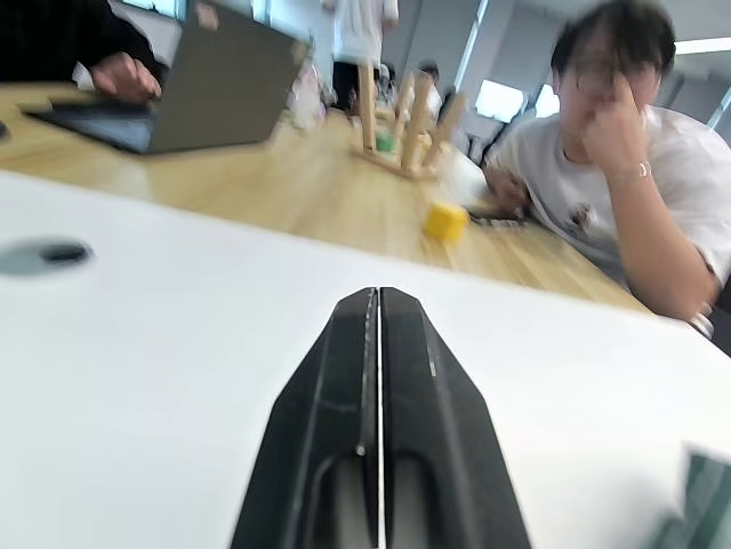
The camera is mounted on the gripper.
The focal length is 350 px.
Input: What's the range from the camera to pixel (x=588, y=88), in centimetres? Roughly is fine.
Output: 59 cm
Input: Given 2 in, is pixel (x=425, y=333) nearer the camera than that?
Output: no
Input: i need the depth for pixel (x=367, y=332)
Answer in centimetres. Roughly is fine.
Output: 7 cm
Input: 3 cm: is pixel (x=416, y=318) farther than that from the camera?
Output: yes
